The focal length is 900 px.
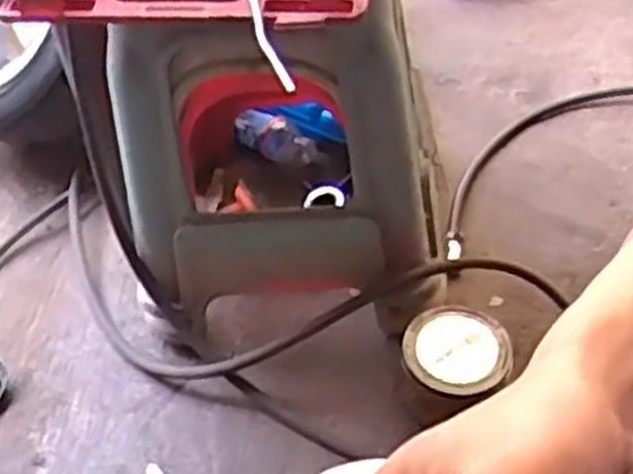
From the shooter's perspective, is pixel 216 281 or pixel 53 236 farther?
pixel 53 236

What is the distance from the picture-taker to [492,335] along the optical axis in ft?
3.631

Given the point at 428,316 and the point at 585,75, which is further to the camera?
the point at 585,75

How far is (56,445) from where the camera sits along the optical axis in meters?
1.188

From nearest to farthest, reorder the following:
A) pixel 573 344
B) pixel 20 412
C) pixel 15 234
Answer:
pixel 573 344 < pixel 20 412 < pixel 15 234

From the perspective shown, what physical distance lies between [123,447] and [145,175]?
348mm

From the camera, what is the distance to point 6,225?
1.501 metres

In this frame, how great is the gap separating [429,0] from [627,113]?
0.486 metres

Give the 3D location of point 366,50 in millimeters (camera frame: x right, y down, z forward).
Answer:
(53, -194, 933)

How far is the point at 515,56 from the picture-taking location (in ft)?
5.446

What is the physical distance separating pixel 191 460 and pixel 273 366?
169mm

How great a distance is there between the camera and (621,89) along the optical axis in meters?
1.522

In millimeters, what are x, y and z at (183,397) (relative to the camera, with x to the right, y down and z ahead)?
(-169, 204, 1170)

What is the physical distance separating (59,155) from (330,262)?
767 mm

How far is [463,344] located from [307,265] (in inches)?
8.22

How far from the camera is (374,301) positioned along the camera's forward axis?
115.0cm

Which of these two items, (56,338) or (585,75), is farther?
(585,75)

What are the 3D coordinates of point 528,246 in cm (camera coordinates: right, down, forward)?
(31.0, 1.4, 130.7)

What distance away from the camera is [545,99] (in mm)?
1536

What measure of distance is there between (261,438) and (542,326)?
1.351 ft

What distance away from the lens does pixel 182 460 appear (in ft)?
3.615

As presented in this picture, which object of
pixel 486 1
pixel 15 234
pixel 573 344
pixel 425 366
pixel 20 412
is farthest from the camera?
pixel 486 1

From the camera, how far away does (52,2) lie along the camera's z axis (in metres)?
0.782
